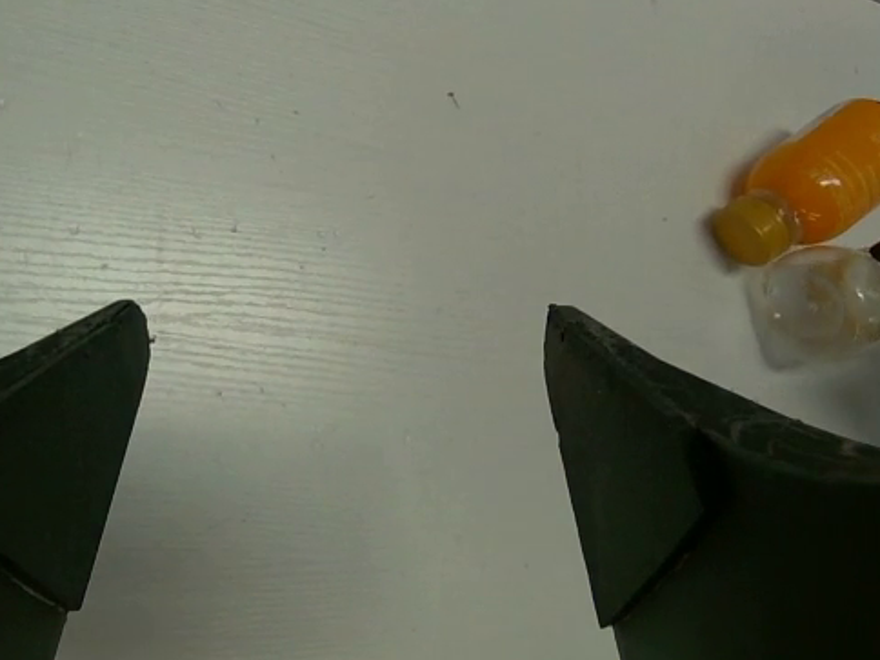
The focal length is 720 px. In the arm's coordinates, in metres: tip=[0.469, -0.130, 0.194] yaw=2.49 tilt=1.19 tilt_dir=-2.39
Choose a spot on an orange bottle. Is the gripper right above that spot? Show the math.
Orange bottle: pixel (860, 151)
Where the gripper would land: (193, 378)
Gap right in the image ~ 0.356 m
Gap up in the image ~ 0.135 m
Image right, in the arm's axes = (cos(yaw), sin(yaw)) = (cos(2.49), sin(2.49)) = (-0.795, 0.606)
Image up, in the arm's axes = (-sin(yaw), cos(yaw)) = (-0.606, -0.795)
Move = gap right * image right + gap up * image up = 0.356 * (-0.795, 0.606) + 0.135 * (-0.606, -0.795) = (-0.365, 0.108) m
Target = tip + move = (0.469, -0.130) + (-0.365, 0.108) = (0.104, -0.022) m
Length of the move = sqrt((-0.365)**2 + 0.108**2) = 0.381 m
Lined up (within 0.02 m)? 0.381 >= 0.02, so no
